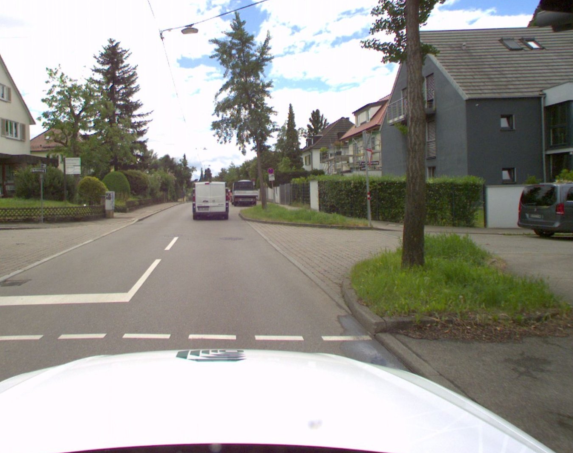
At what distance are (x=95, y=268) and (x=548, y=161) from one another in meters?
24.2

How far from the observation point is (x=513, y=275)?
19.7 feet

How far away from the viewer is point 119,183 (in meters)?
29.1

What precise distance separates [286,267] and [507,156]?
1987 centimetres

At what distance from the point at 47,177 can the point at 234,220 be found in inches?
407

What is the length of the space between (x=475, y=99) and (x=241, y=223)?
14401 millimetres

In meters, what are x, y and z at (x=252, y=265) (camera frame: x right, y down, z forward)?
(-0.74, 0.77, 8.39)

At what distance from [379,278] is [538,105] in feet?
74.9

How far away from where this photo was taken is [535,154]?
79.7ft

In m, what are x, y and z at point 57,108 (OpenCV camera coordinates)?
(-18.71, -9.49, 30.30)

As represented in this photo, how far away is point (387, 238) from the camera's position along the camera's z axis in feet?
44.4

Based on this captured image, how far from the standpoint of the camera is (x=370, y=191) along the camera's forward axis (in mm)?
18949

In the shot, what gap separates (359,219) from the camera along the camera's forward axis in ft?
56.8

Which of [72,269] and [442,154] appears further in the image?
[442,154]

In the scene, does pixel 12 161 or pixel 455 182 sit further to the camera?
pixel 12 161

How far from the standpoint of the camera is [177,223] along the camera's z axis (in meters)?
17.6

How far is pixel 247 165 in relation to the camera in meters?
59.4

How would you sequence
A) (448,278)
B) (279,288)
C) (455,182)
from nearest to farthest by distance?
(448,278)
(279,288)
(455,182)

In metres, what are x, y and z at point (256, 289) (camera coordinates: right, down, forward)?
(-0.50, 0.94, 6.36)

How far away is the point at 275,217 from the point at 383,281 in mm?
12847

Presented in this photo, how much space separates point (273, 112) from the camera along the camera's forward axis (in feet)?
74.0

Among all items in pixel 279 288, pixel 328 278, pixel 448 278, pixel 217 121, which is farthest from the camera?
pixel 217 121

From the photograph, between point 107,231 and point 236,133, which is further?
point 236,133
